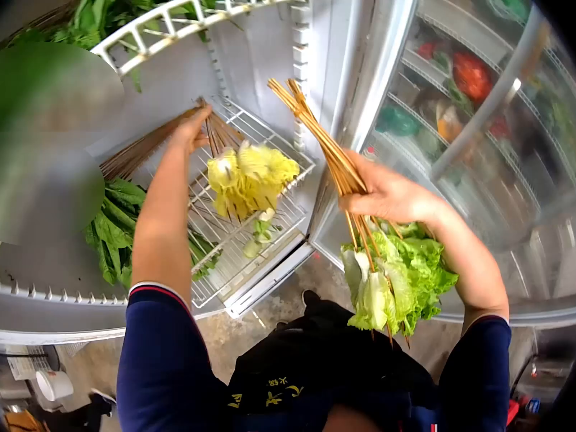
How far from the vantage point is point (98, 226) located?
262mm

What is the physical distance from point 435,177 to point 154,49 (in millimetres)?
1510

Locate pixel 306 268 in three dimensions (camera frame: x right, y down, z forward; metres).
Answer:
(0.125, 0.342, 1.429)

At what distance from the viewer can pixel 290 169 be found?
1.244ft

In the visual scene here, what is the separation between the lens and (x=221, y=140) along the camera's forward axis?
460 millimetres

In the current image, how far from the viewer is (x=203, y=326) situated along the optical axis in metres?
1.26

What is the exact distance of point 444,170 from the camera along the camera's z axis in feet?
3.58

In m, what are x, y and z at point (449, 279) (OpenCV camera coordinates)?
(0.211, 0.081, 0.222)

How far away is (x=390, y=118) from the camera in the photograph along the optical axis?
3.889 feet

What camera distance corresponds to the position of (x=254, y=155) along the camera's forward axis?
368mm

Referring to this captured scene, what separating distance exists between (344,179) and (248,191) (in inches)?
7.14

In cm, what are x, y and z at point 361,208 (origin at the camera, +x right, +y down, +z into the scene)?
(7.9, -0.8, 23.1)

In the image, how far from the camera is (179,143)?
1.061 feet

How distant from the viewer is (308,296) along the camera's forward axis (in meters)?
1.34
